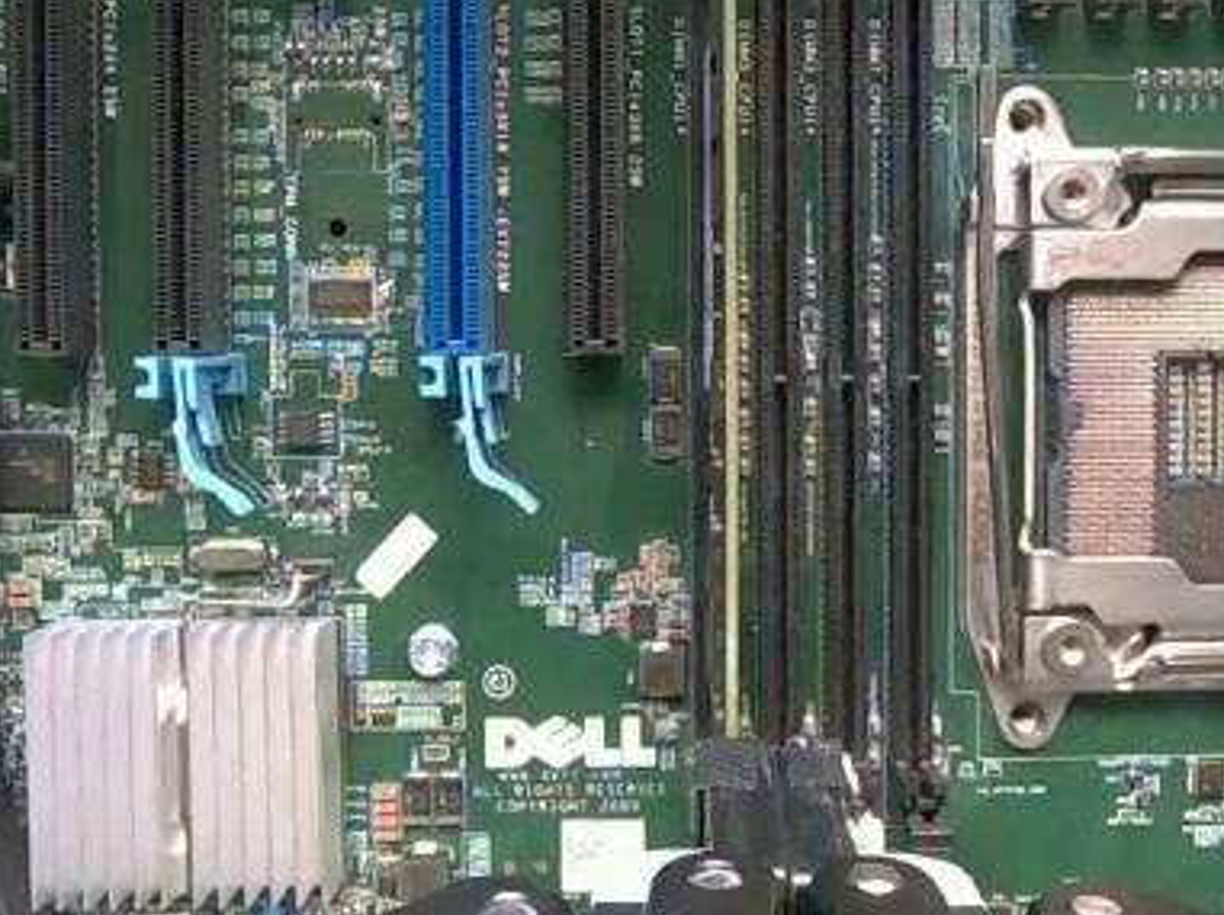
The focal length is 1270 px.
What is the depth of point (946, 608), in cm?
19.8
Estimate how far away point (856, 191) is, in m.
0.20
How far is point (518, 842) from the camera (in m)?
0.20
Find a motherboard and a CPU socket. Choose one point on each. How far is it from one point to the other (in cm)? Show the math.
Motherboard: pixel (528, 544), depth ≈ 19.8 cm
CPU socket: pixel (1206, 415), depth ≈ 19.8 cm
Difference in the image plane ≈ 10.8 cm
Depth difference = 19.8 − 19.8 = 0.0 cm
Total distance = √(difference in the image plane² + depth difference²) = √(10.8² + 0.0²) = 10.8 cm
